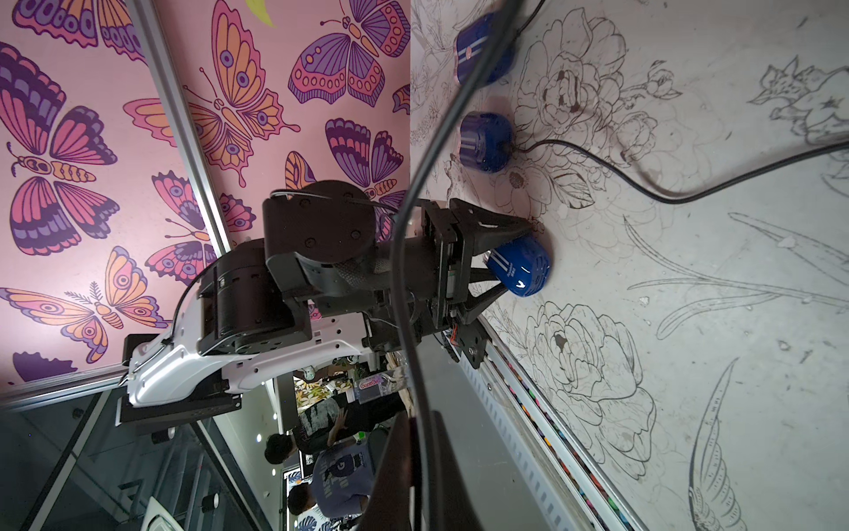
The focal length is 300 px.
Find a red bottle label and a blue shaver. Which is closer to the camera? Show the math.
Red bottle label: pixel (372, 381), depth ≈ 82.0 cm
Blue shaver: pixel (518, 271), depth ≈ 27.7 cm
Compare the depths: 27.7 < 82.0
Closer: blue shaver
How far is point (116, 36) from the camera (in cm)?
45.3
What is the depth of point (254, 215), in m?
0.637
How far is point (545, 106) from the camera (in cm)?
25.5
